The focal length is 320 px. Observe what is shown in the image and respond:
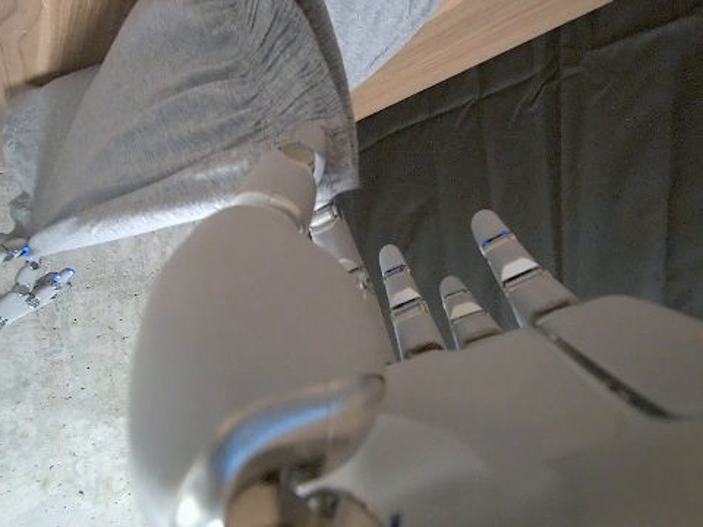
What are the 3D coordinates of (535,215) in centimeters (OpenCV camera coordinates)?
(26.8, -6.3, 49.8)

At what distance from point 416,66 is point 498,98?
0.133 metres

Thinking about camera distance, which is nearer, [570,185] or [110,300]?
[570,185]

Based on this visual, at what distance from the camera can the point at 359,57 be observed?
443 millimetres

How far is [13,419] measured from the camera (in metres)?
0.648

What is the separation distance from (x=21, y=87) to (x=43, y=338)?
0.531m

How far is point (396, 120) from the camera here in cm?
64.3

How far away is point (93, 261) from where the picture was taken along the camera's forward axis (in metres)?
0.757

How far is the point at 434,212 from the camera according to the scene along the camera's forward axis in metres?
0.604

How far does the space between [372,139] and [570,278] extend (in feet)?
1.386

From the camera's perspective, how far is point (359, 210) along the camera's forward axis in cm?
72.5

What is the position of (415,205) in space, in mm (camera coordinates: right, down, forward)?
(119, -100, 629)

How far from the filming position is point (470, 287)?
1.868 ft

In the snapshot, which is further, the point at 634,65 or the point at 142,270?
the point at 142,270

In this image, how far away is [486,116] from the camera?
1.749 feet

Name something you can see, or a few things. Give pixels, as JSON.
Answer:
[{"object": "gathered waistband", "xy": [192, 119]}]

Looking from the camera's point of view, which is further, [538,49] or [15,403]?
[15,403]

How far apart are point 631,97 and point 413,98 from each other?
310mm
